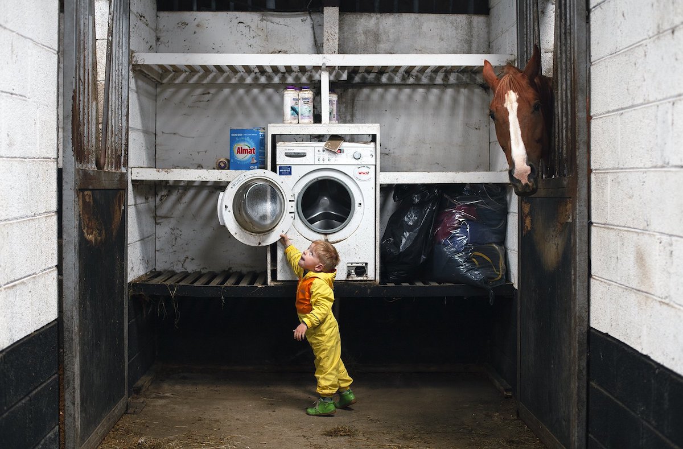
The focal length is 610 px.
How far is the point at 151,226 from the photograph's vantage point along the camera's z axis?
4410 mm

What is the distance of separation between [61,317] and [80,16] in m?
1.38

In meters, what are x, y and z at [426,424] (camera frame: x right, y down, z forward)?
(0.49, 1.15, 3.51)

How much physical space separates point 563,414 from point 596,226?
938 mm

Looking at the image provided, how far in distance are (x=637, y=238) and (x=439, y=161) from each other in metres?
2.40

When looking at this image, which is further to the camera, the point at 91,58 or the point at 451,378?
the point at 451,378

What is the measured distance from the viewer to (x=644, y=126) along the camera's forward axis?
2205 millimetres

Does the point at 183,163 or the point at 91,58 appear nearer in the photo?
the point at 91,58

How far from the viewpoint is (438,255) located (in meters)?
3.94

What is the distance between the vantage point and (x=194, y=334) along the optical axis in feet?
14.8

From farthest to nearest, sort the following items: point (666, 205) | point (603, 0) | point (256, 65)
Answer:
point (256, 65) → point (603, 0) → point (666, 205)

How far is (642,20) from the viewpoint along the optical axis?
221 centimetres

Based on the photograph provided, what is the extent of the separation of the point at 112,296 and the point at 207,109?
1711 millimetres

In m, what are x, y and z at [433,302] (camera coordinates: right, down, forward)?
(0.68, 0.57, 4.50)

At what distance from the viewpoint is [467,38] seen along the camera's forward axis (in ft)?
14.8

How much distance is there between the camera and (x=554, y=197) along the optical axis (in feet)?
9.80

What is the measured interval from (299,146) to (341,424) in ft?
5.51

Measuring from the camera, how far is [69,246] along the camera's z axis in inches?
108

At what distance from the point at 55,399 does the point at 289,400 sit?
1.58 metres

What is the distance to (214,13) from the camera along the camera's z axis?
14.6 feet

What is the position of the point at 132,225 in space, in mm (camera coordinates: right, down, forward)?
(-1336, 4, 3908)

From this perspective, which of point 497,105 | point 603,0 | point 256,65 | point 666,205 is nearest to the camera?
point 666,205

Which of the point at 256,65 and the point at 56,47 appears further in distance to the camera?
the point at 256,65
